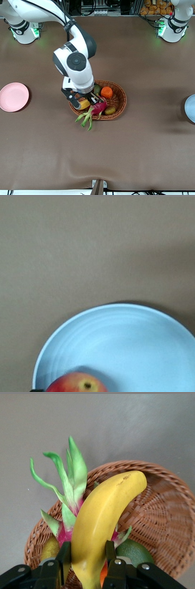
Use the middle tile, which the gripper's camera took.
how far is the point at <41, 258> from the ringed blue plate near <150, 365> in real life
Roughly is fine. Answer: approx 0.17m
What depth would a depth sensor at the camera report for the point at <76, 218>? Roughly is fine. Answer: About 0.31m.
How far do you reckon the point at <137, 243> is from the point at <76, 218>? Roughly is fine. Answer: Around 0.07m, point to point.
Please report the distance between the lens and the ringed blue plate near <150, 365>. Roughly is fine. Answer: Close to 0.31m.
